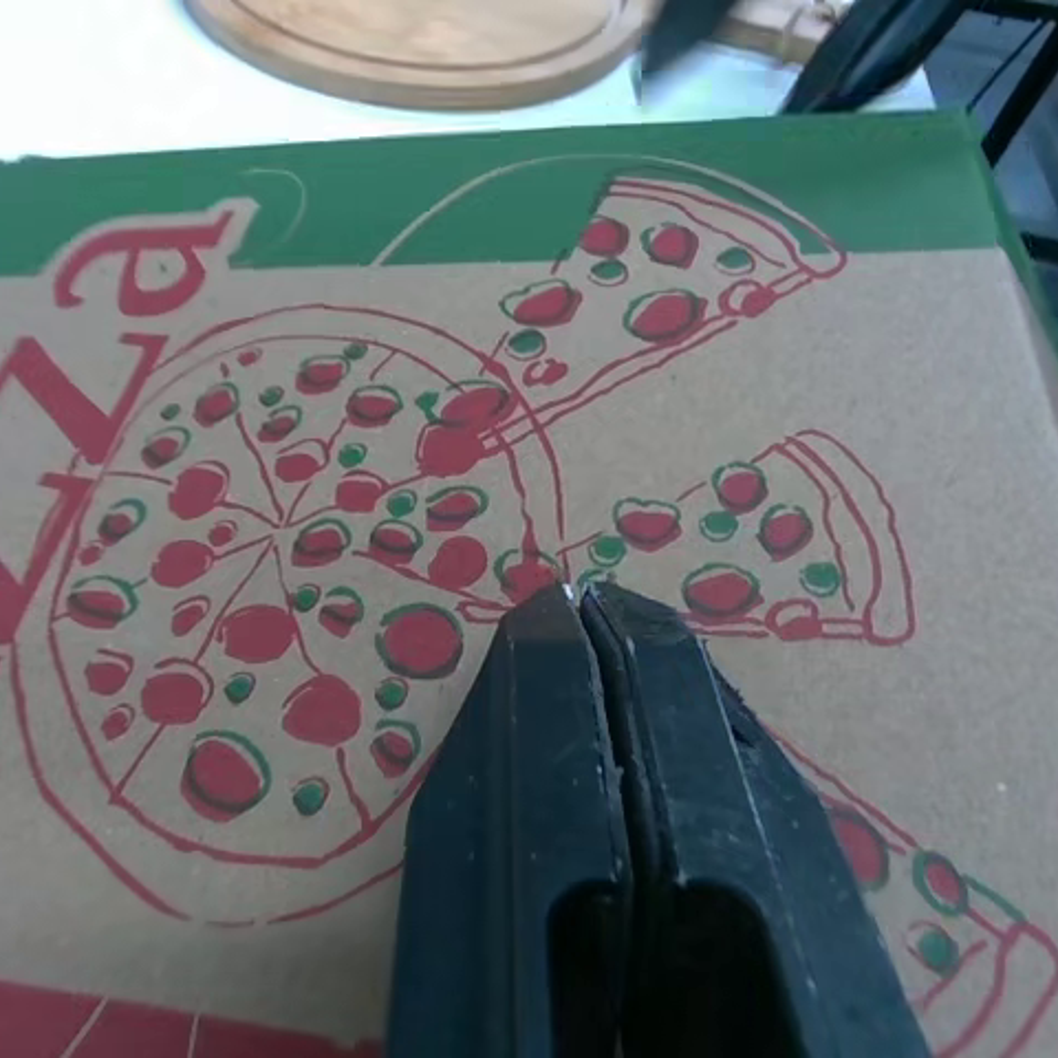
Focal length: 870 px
- From the camera's angle, does the pizza head right if it's pushed away from the round wooden peel?
- Yes.
- Ranked by vertical place in the image, with rank 1 nearest the top edge, which of the pizza or the round wooden peel has the higher-numbered rank?
- The pizza.
- Someone faces the lens and wants the round wooden peel. Starting from the pizza, which way should they reach, their right or left?
- Right.
- Suppose both were swapped for identical balls at the same spots. Which ball would appear tinier, the round wooden peel or the pizza?
- The round wooden peel.
